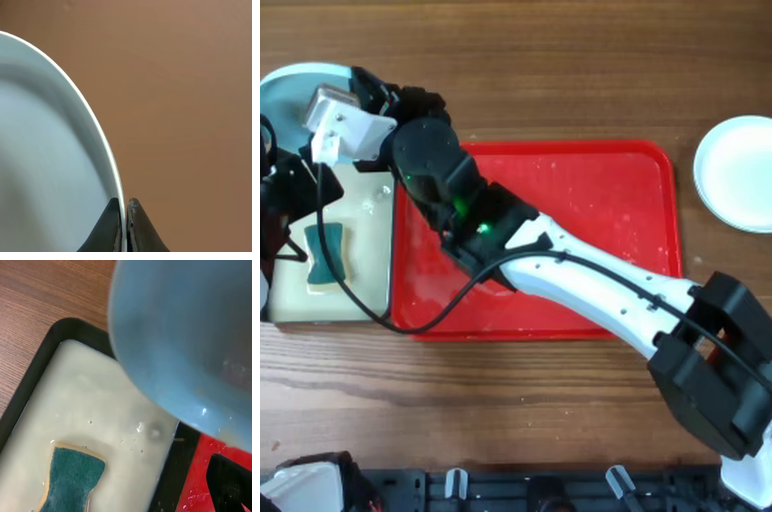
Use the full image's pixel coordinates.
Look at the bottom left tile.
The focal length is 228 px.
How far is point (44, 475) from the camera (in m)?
0.241
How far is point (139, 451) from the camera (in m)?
0.257
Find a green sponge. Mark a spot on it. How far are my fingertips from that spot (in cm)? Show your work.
Where the fingertips would meet: pixel (92, 466), depth ≈ 9.5 cm
Green sponge: pixel (73, 480), depth ≈ 24.3 cm
Ahead = object depth - fingertip depth = 24.3 - 9.5 = 14.8 cm
Right of the fingertips ≈ -2.2 cm
Down from the fingertips ≈ 6.7 cm
Total distance = sqrt(ahead^2 + right^2 + down^2) = sqrt(14.8^2 + (-2.2)^2 + 6.7^2) = 16.4 cm
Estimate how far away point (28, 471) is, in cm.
24.0
